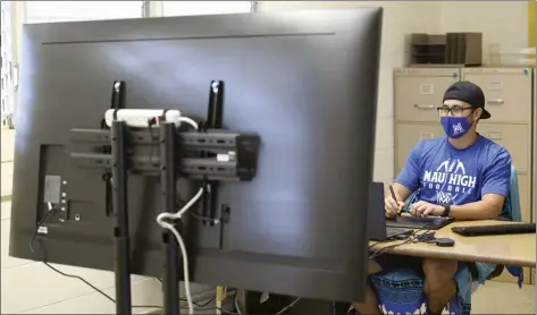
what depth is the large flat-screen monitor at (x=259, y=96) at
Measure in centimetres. 398.2 centimetres
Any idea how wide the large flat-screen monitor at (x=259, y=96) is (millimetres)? 1240 millimetres
